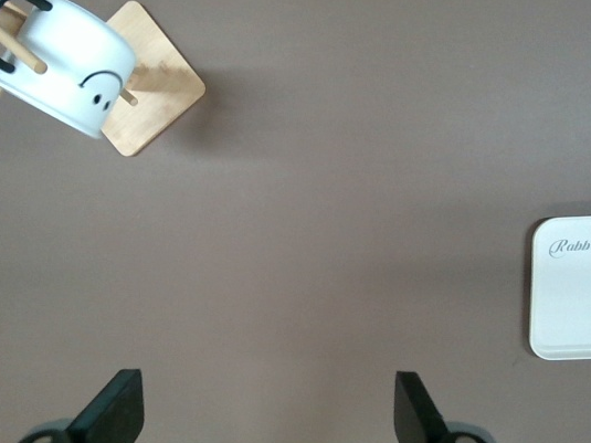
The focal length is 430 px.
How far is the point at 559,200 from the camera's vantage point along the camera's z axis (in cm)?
62.1

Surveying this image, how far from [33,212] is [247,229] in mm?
336

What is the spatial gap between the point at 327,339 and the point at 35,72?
521 millimetres

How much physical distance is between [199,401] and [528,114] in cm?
66.7

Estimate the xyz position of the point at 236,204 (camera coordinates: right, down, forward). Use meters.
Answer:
(-0.088, -0.025, 0.644)

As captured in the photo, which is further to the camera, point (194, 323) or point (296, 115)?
point (194, 323)

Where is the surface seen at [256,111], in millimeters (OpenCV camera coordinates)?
(-56, -160, 625)

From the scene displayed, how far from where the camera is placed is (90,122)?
0.359 m

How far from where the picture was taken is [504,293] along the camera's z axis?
64.3cm

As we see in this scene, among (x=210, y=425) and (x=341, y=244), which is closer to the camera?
(x=341, y=244)

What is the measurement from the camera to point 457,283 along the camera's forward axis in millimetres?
644

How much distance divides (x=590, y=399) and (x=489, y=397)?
15.6cm

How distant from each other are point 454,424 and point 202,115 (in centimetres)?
62.1

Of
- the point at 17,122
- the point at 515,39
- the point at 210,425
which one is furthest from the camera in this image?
the point at 210,425

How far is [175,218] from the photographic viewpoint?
65.1cm

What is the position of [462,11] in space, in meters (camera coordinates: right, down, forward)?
(0.230, -0.290, 0.594)

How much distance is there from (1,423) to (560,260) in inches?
36.94

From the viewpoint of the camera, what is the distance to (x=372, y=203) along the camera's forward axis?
63.5cm

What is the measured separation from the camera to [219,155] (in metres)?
0.635

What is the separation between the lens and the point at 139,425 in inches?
5.76

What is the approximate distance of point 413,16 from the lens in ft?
1.961

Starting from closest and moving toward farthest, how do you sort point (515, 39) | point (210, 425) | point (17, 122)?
1. point (515, 39)
2. point (17, 122)
3. point (210, 425)

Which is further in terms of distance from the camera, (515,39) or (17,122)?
(17,122)
